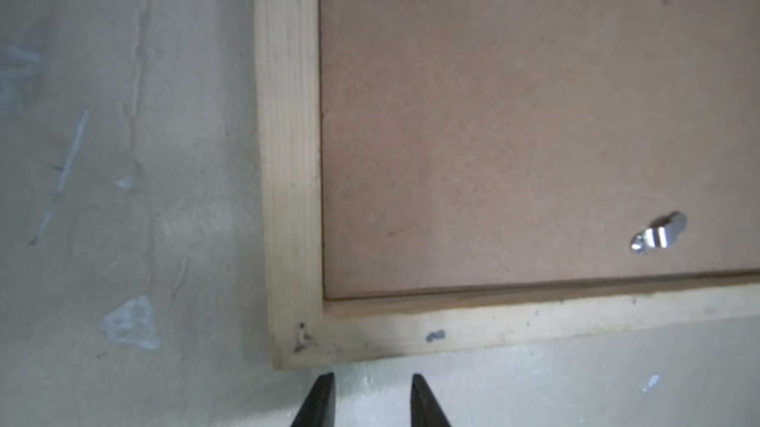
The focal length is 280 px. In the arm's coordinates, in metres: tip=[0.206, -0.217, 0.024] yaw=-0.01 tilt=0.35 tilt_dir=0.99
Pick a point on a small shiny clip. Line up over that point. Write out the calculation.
Small shiny clip: at (659, 239)
Going straight down, the gripper lands at: (362, 366)
Offset right in the image ~ 0.127 m
Offset up in the image ~ 0.041 m
Image right, in the arm's axes = (cos(yaw), sin(yaw)) = (cos(-0.01), sin(-0.01)) = (1.000, -0.010)
Image up, in the arm's axes = (-sin(yaw), cos(yaw)) = (0.010, 1.000)
Move = offset right * image right + offset up * image up = 0.127 * (1.000, -0.010) + 0.041 * (0.010, 1.000) = (0.127, 0.040) m
Target = tip + move = (0.206, -0.217) + (0.127, 0.040) = (0.333, -0.177) m
Distance to move = sqrt(0.127**2 + 0.040**2) = 0.133 m
Lined up before moving (within 0.02 m)? 0.133 >= 0.02, so no
